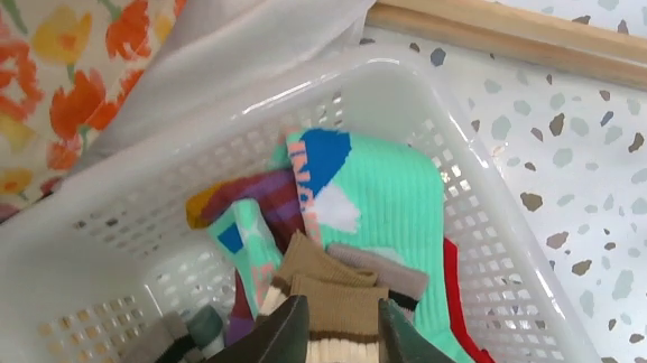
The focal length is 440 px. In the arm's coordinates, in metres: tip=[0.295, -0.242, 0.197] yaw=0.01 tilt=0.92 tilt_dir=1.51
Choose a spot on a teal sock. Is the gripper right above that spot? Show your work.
Teal sock: pixel (370, 192)
Where the gripper would land: (331, 291)
Gap right in the image ≈ 0.022 m
Gap up in the image ≈ 0.057 m
Image right, in the arm's axes = (cos(yaw), sin(yaw)) = (cos(0.01), sin(0.01)) = (1.000, 0.010)
Image up, in the arm's axes = (-sin(yaw), cos(yaw)) = (-0.010, 1.000)
Move = gap right * image right + gap up * image up = 0.022 * (1.000, 0.010) + 0.057 * (-0.010, 1.000) = (0.021, 0.057) m
Goal = tip + move = (0.295, -0.242) + (0.021, 0.057) = (0.316, -0.185) m
Distance to move = sqrt(0.021^2 + 0.057^2) = 0.061 m
Lined up (within 0.02 m)? 0.061 >= 0.02, so no
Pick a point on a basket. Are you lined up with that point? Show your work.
Basket: pixel (105, 256)
Where the gripper would land: (331, 291)
Gap right in the image ≈ -0.137 m
Gap up in the image ≈ 0.019 m
Image right, in the arm's axes = (cos(yaw), sin(yaw)) = (cos(0.01), sin(0.01)) = (1.000, 0.010)
Image up, in the arm's axes = (-sin(yaw), cos(yaw)) = (-0.010, 1.000)
Move = gap right * image right + gap up * image up = -0.137 * (1.000, 0.010) + 0.019 * (-0.010, 1.000) = (-0.137, 0.018) m
Goal = tip + move = (0.295, -0.242) + (-0.137, 0.018) = (0.158, -0.224) m
Distance to move = sqrt((-0.137)^2 + 0.018^2) = 0.138 m
Lined up (within 0.02 m)? 0.138 >= 0.02, so no
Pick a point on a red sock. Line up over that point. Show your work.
Red sock: pixel (482, 359)
Where the gripper would land: (331, 291)
Gap right in the image ≈ 0.105 m
Gap up in the image ≈ -0.049 m
Image right, in the arm's axes = (cos(yaw), sin(yaw)) = (cos(0.01), sin(0.01)) = (1.000, 0.010)
Image up, in the arm's axes = (-sin(yaw), cos(yaw)) = (-0.010, 1.000)
Move = gap right * image right + gap up * image up = 0.105 * (1.000, 0.010) + (-0.049) * (-0.010, 1.000) = (0.105, -0.048) m
Goal = tip + move = (0.295, -0.242) + (0.105, -0.048) = (0.400, -0.290) m
Distance to move = sqrt(0.105^2 + (-0.048)^2) = 0.115 m
Lined up already (within 0.02 m)? 0.115 >= 0.02, so no
